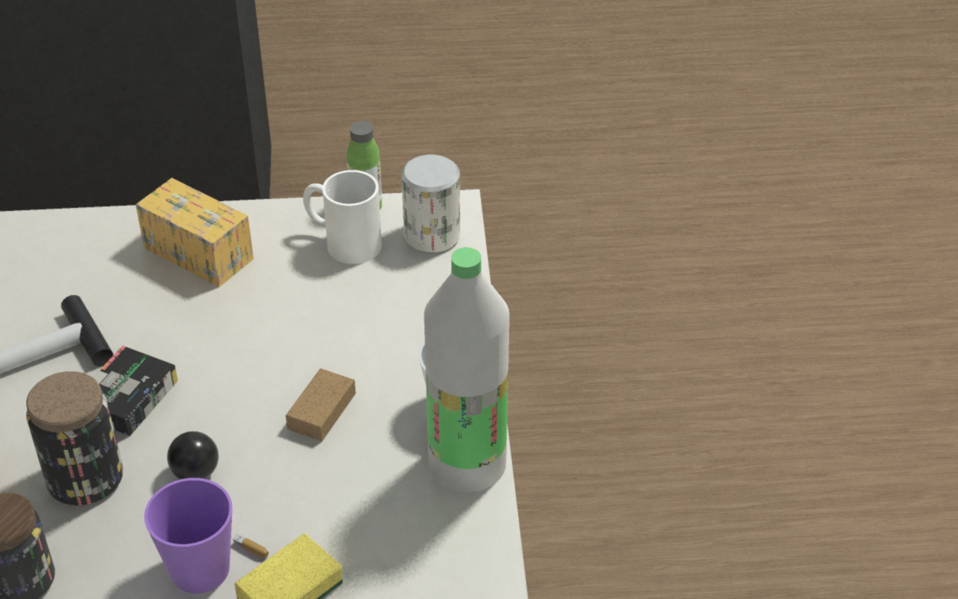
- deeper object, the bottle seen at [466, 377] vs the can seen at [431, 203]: can
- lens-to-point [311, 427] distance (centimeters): 176
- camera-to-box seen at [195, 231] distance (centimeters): 193
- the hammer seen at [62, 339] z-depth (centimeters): 186
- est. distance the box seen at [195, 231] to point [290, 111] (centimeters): 189
